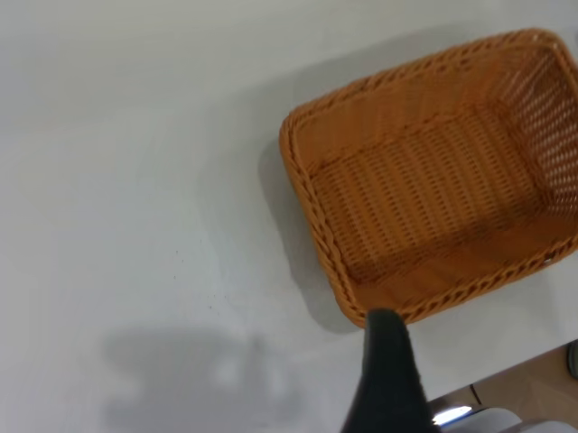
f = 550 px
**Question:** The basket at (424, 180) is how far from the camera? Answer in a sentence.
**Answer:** The camera is 55.7 cm from the basket at (424, 180).

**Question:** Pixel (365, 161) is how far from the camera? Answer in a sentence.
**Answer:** The camera is 55.2 cm from pixel (365, 161).

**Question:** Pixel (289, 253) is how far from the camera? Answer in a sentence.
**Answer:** The camera is 53.1 cm from pixel (289, 253).

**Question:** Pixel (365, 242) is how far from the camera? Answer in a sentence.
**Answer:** The camera is 53.3 cm from pixel (365, 242).

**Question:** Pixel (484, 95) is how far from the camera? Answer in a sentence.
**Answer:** The camera is 57.4 cm from pixel (484, 95).

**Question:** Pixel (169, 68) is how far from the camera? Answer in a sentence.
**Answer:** The camera is 54.7 cm from pixel (169, 68).

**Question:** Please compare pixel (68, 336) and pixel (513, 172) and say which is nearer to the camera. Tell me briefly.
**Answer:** Should be pixel (68, 336).

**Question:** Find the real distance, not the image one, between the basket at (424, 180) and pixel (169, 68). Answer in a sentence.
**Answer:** I get 27.7 cm.

